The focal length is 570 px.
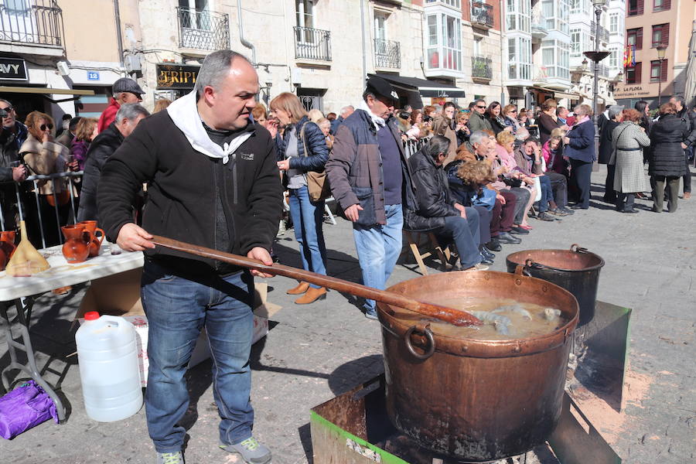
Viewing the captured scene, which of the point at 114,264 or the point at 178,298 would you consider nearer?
the point at 178,298

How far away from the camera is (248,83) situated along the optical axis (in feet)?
8.46

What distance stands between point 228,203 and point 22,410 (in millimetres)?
1916

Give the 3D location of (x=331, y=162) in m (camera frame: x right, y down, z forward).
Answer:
(-0.14, -0.59, 4.80)

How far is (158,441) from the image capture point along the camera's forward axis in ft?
9.27

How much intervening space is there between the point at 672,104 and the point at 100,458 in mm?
10505

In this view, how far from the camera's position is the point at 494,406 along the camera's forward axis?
2.23 m

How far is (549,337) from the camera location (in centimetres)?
219

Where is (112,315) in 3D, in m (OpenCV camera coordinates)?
(-1.66, 0.59, 4.05)

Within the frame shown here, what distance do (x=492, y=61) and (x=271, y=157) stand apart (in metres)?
32.0

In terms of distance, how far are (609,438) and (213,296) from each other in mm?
2264

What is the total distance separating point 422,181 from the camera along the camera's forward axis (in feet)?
19.6

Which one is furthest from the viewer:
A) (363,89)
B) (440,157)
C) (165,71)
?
(363,89)

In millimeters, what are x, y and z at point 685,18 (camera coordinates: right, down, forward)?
(30591, -19378, 51938)

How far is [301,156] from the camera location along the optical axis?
5.46 meters

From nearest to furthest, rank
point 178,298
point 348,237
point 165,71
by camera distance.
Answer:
point 178,298 < point 348,237 < point 165,71

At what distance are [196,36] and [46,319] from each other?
43.8ft

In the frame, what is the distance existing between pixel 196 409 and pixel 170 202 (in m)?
1.53

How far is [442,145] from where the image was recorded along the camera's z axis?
5.98 metres

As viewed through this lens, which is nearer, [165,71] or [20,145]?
[20,145]

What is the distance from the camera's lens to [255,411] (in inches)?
138

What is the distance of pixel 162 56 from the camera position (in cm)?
1561

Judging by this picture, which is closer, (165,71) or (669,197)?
(669,197)
